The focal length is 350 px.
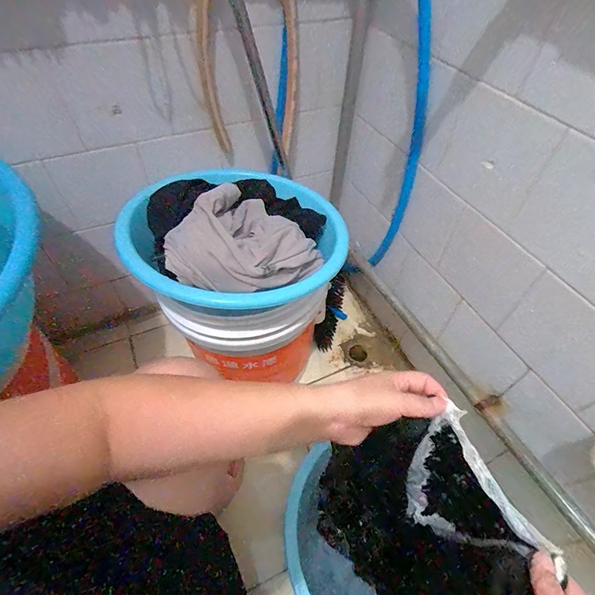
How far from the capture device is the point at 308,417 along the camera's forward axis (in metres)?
0.319

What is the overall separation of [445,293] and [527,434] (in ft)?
0.852

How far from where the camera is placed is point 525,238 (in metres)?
0.480

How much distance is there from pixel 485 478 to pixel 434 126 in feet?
1.580

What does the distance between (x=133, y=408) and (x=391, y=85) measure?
650 millimetres

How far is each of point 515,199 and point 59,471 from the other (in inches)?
22.92

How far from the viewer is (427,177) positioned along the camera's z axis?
59.7cm

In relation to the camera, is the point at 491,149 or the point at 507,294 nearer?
the point at 491,149

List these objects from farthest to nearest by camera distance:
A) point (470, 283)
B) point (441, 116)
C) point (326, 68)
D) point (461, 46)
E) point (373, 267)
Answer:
point (373, 267) > point (326, 68) > point (470, 283) > point (441, 116) > point (461, 46)

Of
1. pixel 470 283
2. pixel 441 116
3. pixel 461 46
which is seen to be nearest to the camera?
pixel 461 46

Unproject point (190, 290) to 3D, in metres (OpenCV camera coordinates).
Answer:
(-0.133, -0.008, 0.439)

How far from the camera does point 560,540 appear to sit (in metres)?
0.575

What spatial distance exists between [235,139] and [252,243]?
362 millimetres

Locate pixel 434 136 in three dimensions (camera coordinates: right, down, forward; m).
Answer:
(0.212, -0.250, 0.546)

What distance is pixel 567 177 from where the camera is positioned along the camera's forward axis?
0.406 meters

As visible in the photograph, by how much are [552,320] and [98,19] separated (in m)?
0.697

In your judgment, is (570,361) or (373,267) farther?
(373,267)

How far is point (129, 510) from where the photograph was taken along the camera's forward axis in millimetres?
328

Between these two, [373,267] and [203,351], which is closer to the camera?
[203,351]

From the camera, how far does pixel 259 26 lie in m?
0.589

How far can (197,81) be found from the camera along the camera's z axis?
0.597 m

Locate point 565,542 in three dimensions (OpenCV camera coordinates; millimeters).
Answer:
(435, 397, 572)

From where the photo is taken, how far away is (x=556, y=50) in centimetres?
37.3
